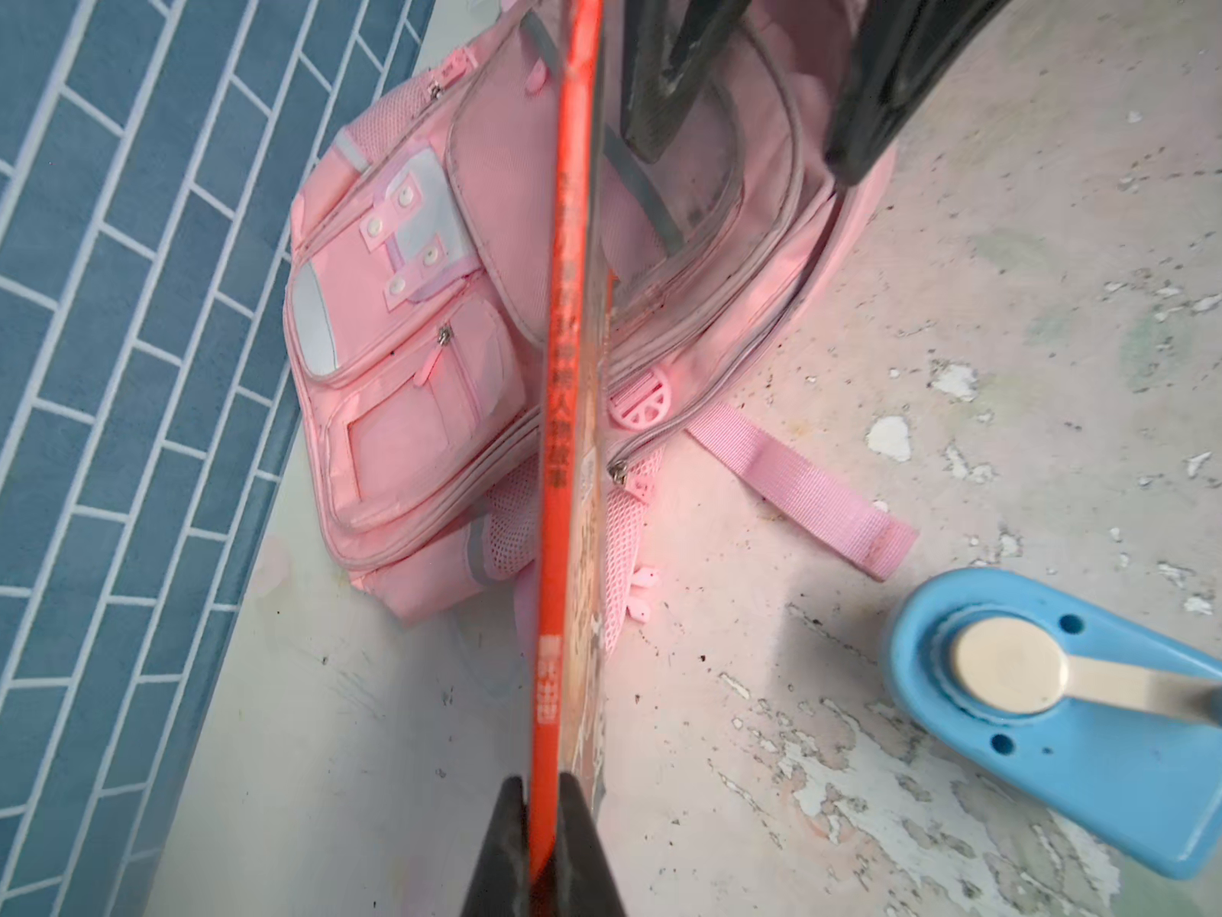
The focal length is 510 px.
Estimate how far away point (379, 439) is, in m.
0.365
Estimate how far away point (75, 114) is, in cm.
34.2
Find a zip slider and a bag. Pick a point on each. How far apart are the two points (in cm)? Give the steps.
Zip slider: at (447, 332), depth ~ 35.3 cm
Bag: at (421, 208), depth ~ 38.5 cm
Difference in the image plane ~ 10.0 cm
Depth difference = 38.5 - 35.3 = 3.2 cm
Straight-line distance = sqrt(difference in the image plane**2 + depth difference**2) = sqrt(10.0**2 + 3.2**2) = 10.5 cm
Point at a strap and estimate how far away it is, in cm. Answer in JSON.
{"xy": [798, 488], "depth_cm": 25.4}
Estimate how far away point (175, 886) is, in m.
0.435
